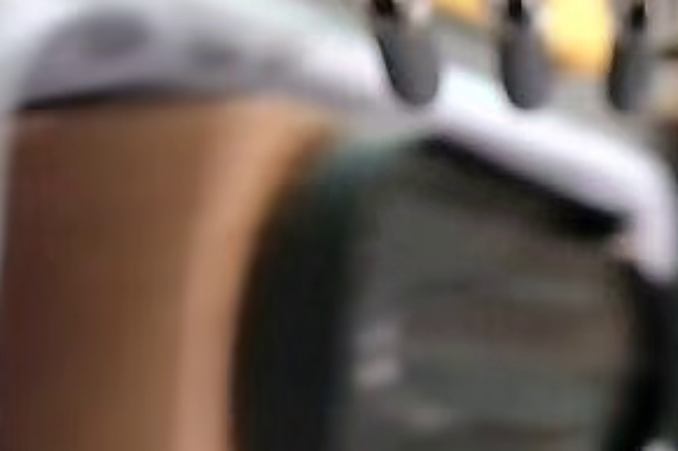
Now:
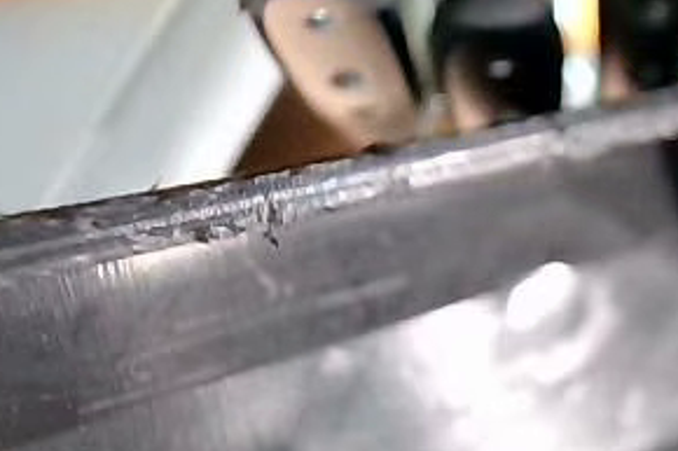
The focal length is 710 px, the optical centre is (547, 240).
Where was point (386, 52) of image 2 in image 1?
moved
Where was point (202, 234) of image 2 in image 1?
moved
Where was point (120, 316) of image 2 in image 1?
moved
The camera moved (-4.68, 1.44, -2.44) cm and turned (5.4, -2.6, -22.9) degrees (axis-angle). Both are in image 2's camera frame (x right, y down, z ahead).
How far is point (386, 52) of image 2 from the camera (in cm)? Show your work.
Same point in image 1: it moved, so can't triangulate
Estimated depth ≈ 9.0 cm
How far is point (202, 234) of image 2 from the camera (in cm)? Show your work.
Same point in image 1: it moved, so can't triangulate
Estimated depth ≈ 7.6 cm
